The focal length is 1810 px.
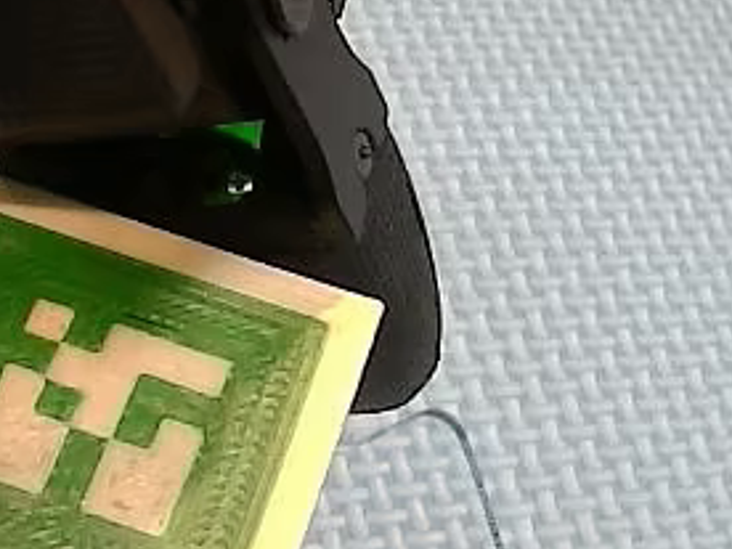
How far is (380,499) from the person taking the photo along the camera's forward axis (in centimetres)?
22.0

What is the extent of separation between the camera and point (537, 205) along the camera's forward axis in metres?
0.27

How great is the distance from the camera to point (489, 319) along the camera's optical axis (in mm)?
245

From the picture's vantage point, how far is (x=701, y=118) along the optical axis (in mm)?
291

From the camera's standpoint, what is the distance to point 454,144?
0.889 ft

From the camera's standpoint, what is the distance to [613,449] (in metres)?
0.23

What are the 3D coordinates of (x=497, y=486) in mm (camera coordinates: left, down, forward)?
(-17, 27, 225)

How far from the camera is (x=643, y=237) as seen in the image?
0.27 m

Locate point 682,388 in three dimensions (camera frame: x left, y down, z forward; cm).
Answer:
(-4.4, 1.6, 24.5)

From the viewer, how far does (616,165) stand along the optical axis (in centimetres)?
27.6

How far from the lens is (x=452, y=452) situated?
0.23 metres
